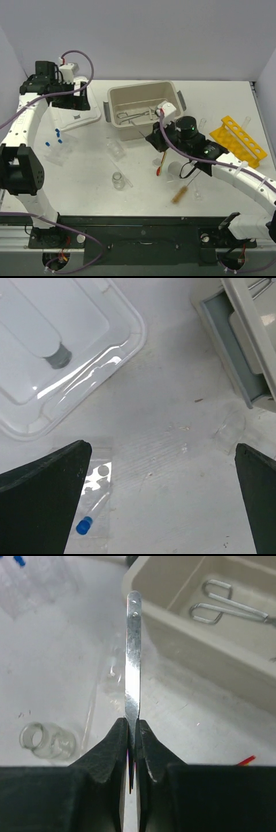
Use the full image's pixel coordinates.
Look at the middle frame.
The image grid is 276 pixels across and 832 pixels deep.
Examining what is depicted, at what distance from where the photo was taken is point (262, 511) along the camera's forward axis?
9.8cm

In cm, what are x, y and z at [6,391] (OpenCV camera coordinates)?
(-15.4, -2.9, 31.5)

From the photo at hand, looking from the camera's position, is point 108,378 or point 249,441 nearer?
point 108,378

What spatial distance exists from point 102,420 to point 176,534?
20.5 centimetres

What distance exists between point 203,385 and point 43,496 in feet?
0.915

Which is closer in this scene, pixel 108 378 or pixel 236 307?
pixel 236 307

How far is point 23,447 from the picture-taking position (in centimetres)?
33.0

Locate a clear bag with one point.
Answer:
(94, 496)

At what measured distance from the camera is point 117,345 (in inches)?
12.48

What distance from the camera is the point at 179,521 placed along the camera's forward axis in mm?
365

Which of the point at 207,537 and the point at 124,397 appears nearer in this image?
the point at 124,397

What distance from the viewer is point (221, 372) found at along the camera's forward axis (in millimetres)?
339

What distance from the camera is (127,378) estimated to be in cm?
32.9

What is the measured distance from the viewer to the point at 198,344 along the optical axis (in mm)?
330

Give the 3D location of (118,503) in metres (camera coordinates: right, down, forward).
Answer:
(-0.026, 0.122, 0.353)

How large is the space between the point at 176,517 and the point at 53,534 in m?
0.290

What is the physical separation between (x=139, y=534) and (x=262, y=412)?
10.10 inches

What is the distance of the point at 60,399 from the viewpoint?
1.056ft
